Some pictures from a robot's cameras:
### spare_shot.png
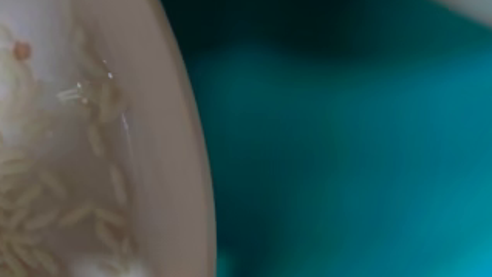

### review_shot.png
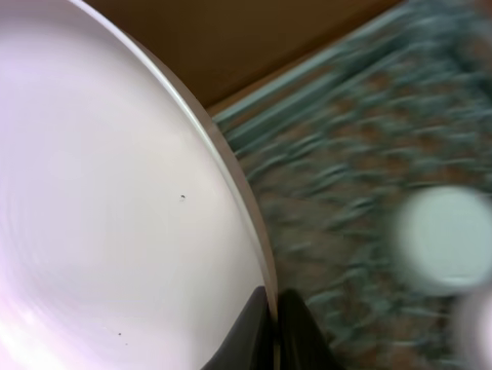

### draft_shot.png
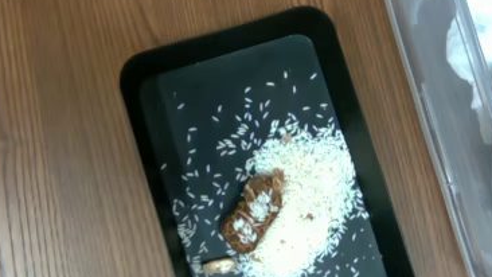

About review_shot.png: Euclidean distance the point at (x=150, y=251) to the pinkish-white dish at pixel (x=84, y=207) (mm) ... 31
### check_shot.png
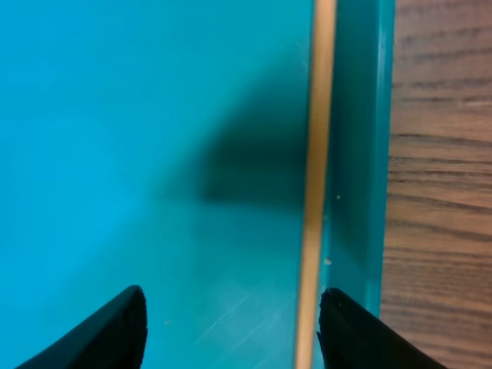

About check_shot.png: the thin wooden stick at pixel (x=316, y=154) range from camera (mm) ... 120
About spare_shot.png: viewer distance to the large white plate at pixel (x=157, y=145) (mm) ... 89
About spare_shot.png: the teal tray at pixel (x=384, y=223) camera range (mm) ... 104
